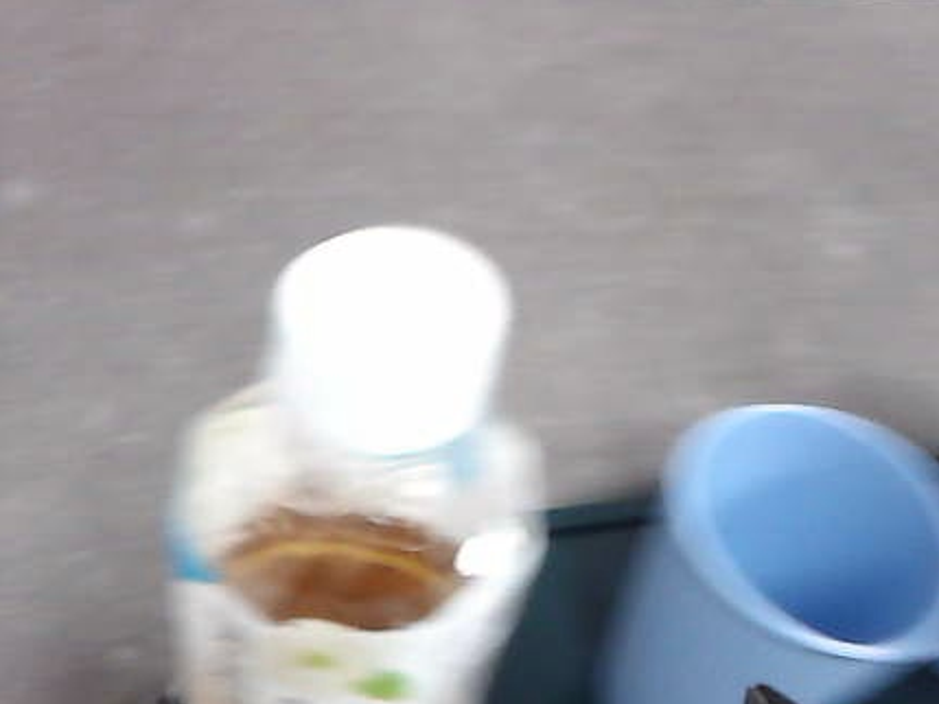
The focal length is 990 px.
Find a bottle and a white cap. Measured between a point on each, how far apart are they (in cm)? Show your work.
Bottle: pixel (357, 534), depth ≈ 15.8 cm
White cap: pixel (392, 315), depth ≈ 13.8 cm
Gap across the image ≈ 3.2 cm
Depth gap = 15.8 − 13.8 = 2.0 cm
Total distance = √(gap across the image² + depth gap²) = √(3.2² + 2.0²) = 3.8 cm
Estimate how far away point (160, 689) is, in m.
0.326
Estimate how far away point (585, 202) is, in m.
0.535
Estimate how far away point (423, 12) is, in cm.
63.2
